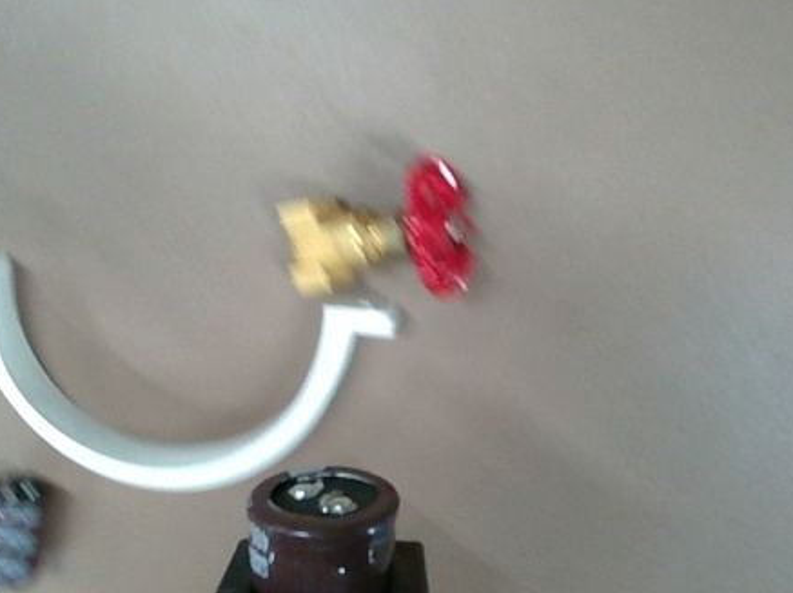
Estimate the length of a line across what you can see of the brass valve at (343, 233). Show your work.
True size ≈ 3.3 cm
Edges: (336, 199), (353, 281)
Size in the image = √((353 − 336)² + (281 − 199)²) = 84 px
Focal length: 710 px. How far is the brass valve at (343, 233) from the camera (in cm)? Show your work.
Distance from the camera = focal length × true size ÷ size in the image = 710 × 3.3 ÷ 84 = 27.9 cm
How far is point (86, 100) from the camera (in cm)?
29.2
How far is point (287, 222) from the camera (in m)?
0.276
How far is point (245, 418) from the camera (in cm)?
32.3
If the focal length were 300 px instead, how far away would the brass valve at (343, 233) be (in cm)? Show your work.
Distance from the camera = focal length × true size ÷ size in the image = 300 × 3.3 ÷ 84 = 11.8 cm
